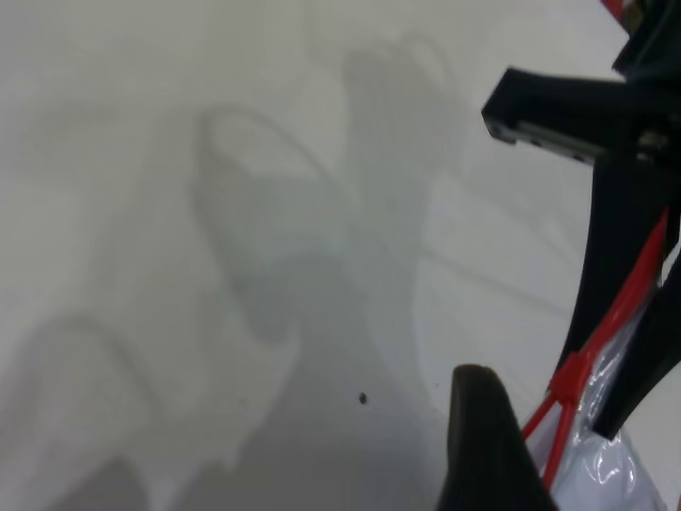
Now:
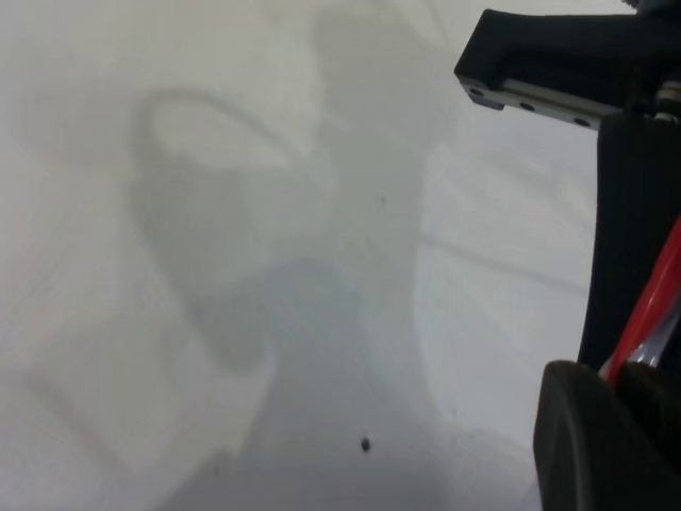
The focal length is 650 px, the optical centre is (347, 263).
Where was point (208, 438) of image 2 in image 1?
[245, 391]
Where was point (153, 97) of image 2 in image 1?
[215, 113]
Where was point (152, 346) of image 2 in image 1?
[206, 313]
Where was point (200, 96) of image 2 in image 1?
[252, 115]
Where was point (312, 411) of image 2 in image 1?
[327, 381]
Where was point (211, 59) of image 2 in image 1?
[262, 85]
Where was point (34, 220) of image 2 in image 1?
[121, 203]
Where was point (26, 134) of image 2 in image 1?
[116, 133]
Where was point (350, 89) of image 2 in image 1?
[371, 121]
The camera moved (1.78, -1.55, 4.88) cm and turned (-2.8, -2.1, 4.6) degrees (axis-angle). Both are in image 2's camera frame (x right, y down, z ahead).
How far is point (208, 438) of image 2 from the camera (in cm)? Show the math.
Same point in image 1: (245, 391)
Lens distortion: small
Without the rotation = (245, 391) rotated by (2.8, 2.1, -4.6) degrees = (279, 364)
Parallax in y = 364 - 438 = -74 px
Pixels from centre = 364 - 263 = 101 px
Depth = (focal length × move down - pixels from centre × move ahead) / parallax = (650 × (-1.55) - 101 × 4.88) / (-74) = (-1007.5 - 492.88) / (-74) = -1500.38 / (-74) = 20.3 cm
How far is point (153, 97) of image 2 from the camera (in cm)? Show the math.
Same point in image 1: (215, 113)
Lens distortion: small
Without the rotation = (215, 113) rotated by (2.8, 2.1, -4.6) degrees = (225, 91)
Parallax in x = 225 - 153 = 72 px
Pixels from centre = 225 - 347 = -122 px
Depth = (focal length × move right - pixels from centre × move ahead) / parallax = (650 × 1.78 - (-122) × 4.88) / 72 = (1157 - (-595.36)) / 72 = 1752.36 / 72 = 24.3 cm
